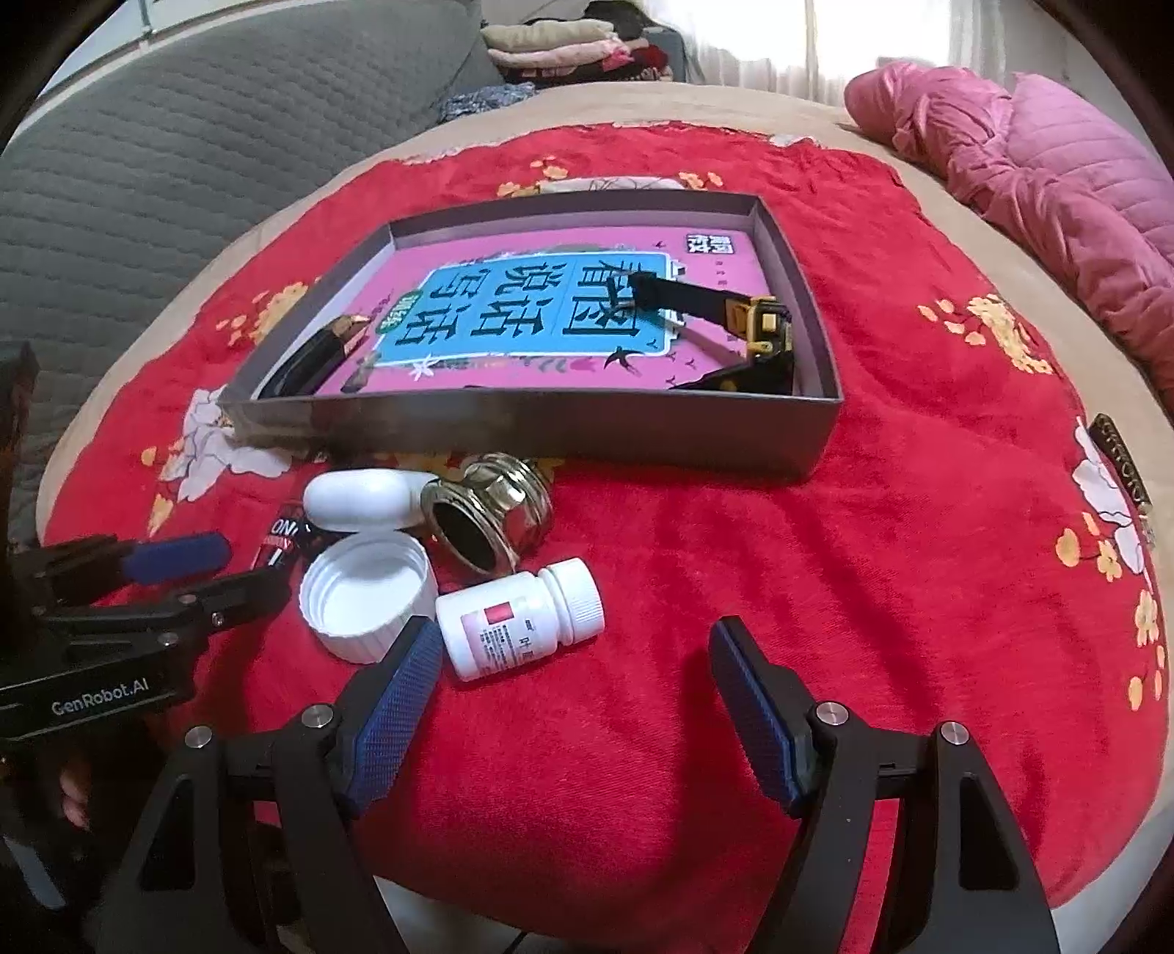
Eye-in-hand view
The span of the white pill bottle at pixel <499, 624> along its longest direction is 5 centimetres.
